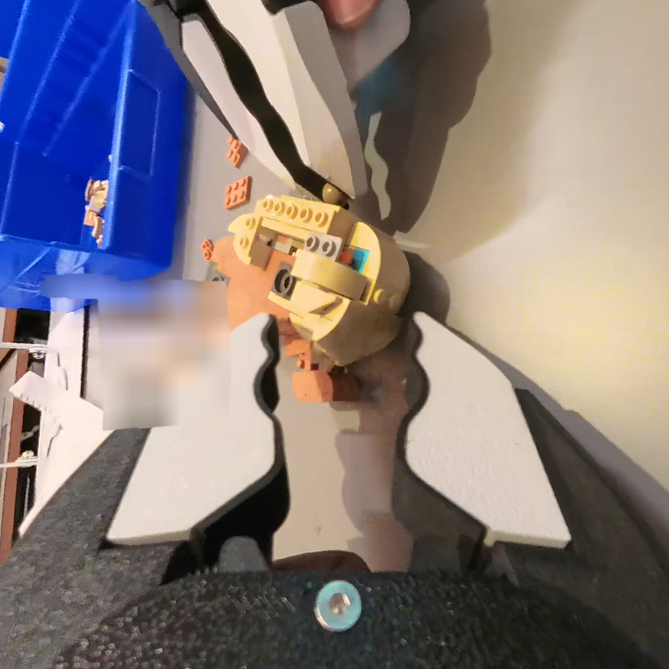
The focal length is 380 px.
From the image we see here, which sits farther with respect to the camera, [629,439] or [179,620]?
[629,439]

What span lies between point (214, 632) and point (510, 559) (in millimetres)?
43

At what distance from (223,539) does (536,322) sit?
0.348 feet

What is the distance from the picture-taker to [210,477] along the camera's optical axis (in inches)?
2.73

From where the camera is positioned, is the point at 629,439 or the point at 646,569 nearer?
the point at 646,569

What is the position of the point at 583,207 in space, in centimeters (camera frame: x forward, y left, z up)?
(11.4, -7.6, 3.8)

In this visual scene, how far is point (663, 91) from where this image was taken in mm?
105

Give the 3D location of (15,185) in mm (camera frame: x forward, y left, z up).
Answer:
(460, 373, 172)

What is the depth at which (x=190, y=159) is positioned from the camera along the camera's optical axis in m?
0.315

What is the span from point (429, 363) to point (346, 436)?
7.6 centimetres

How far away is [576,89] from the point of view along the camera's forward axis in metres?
0.121

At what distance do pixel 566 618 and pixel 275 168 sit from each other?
6.24 inches

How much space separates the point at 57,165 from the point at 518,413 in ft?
1.996

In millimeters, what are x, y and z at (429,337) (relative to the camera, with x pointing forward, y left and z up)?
(110, -28, -1)

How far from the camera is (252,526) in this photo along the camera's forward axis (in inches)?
2.71

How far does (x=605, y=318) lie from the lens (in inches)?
4.16

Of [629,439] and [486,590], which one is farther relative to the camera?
[629,439]

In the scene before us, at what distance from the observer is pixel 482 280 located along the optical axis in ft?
0.434

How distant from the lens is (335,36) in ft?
0.411

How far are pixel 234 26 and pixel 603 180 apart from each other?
0.124m

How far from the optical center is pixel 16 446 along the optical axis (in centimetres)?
132.3
